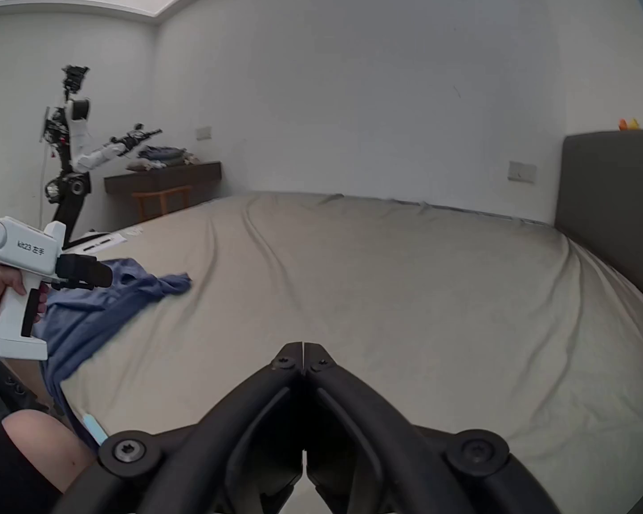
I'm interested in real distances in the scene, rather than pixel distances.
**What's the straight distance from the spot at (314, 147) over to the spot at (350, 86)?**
It comes to 1.4 ft.

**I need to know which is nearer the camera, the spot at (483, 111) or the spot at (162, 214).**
The spot at (483, 111), I think.

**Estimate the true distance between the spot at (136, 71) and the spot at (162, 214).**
I get 5.3 ft.

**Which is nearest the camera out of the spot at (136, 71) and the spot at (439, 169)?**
The spot at (439, 169), by the look of it.

